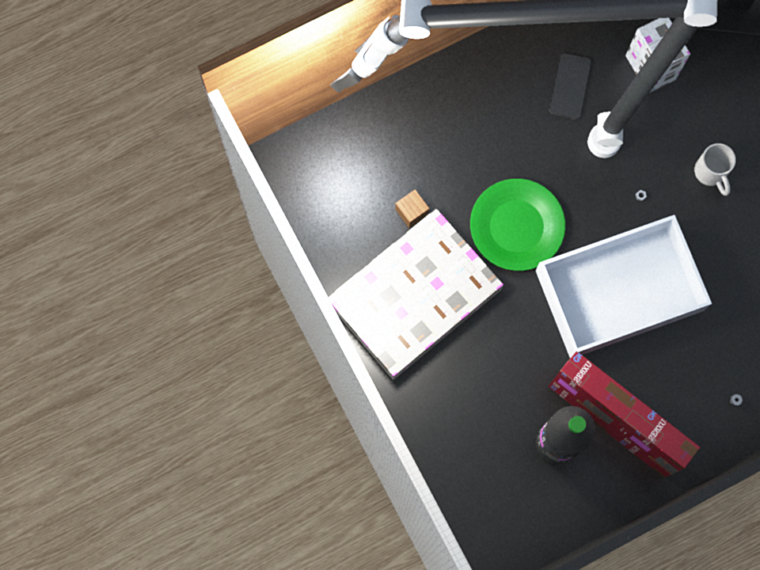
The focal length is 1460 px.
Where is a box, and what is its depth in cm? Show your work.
Position in the image: (415, 294)
Edges: (359, 339), (469, 247)
Size in the image = √((469 − 359)² + (339 − 247)²) = 143 px
Physical size ≈ 30.1 cm
Depth = focal length × physical size ÷ size in the image = 1460 × 30.1 ÷ 143 = 307.3 cm
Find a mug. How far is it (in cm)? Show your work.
Position in the image: (716, 166)
Edges: (709, 184), (729, 147)
Size in the image = √((729 − 709)² + (184 − 147)²) = 42 px
Physical size ≈ 8.9 cm
Depth = focal length × physical size ÷ size in the image = 1460 × 8.9 ÷ 42 = 309.4 cm
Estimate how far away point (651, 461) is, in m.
2.94
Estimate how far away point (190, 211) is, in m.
3.94
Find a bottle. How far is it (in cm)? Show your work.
Position in the image: (565, 435)
Edges: (549, 419), (581, 451)
Size in the image = √((581 − 549)² + (451 − 419)²) = 45 px
Physical size ≈ 8.4 cm
Depth = focal length × physical size ÷ size in the image = 1460 × 8.4 ÷ 45 = 272.5 cm
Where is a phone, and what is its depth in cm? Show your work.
Position in the image: (570, 86)
Edges: (564, 117), (576, 55)
Size in the image = √((576 − 564)² + (117 − 55)²) = 63 px
Physical size ≈ 14.4 cm
Depth = focal length × physical size ÷ size in the image = 1460 × 14.4 ÷ 63 = 333.7 cm
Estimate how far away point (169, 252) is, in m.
3.91
